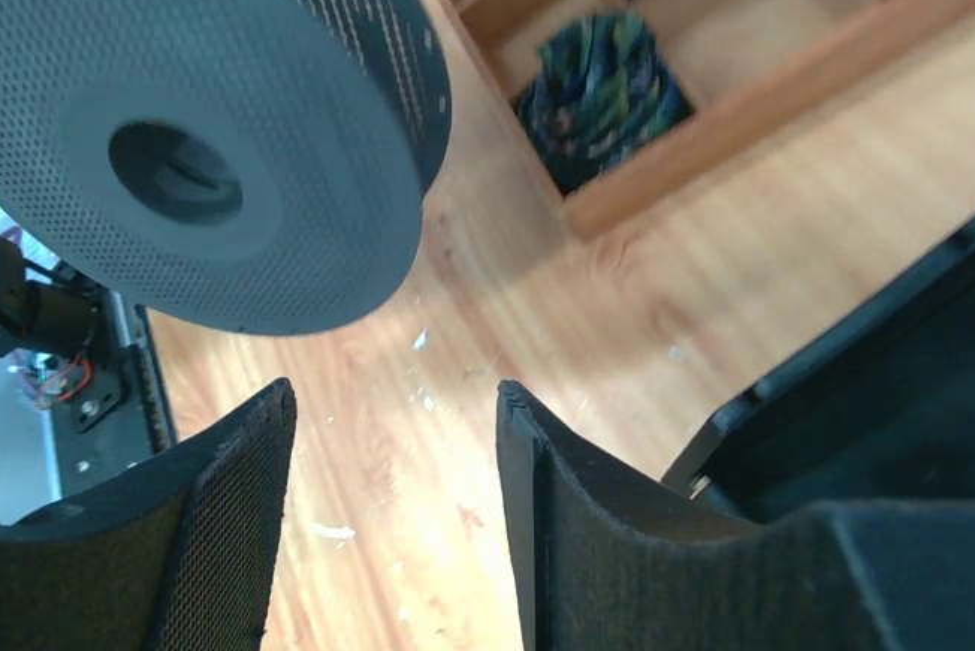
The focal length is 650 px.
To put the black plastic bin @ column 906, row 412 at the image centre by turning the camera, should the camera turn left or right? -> right
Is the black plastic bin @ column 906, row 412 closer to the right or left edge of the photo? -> right
